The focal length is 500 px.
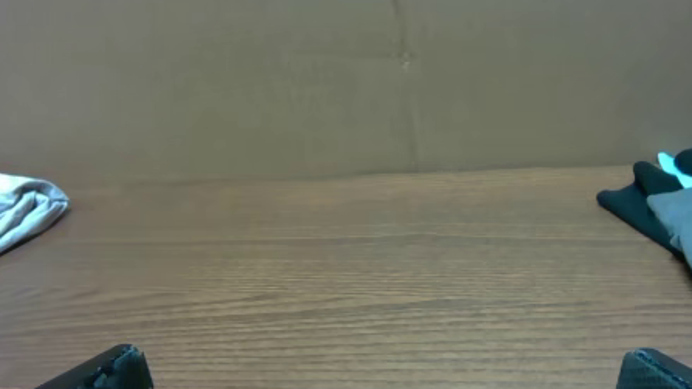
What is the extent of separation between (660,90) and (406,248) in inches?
13.54

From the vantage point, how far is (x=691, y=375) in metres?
0.074

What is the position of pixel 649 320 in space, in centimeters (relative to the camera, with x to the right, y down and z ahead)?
(21.7, 9.0, 34.2)

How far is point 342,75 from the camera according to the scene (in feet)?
2.019

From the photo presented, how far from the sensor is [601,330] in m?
0.341

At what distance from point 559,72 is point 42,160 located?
74.6cm

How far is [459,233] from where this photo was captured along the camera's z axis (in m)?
0.493

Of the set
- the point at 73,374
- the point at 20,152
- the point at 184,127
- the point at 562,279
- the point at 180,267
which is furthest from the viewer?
the point at 20,152

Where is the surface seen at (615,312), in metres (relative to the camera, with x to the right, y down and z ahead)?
(0.198, 0.086, 0.354)

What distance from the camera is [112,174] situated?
2.534 feet

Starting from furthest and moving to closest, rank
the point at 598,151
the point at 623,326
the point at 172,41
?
the point at 172,41, the point at 598,151, the point at 623,326

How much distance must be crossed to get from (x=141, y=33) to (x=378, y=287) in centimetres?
45.9

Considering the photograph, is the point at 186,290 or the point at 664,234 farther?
the point at 186,290

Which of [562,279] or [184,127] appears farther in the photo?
[184,127]

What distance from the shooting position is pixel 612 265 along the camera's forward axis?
1.322 ft

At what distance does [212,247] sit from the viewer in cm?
55.3

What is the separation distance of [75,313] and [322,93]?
1.170ft

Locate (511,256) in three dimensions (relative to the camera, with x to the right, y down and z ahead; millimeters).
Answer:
(150, 56, 442)

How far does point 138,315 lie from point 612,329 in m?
0.388

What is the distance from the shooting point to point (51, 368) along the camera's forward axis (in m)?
0.413

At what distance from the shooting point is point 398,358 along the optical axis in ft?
1.163

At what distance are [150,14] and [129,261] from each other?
12.03 inches

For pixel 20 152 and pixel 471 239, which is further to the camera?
pixel 20 152
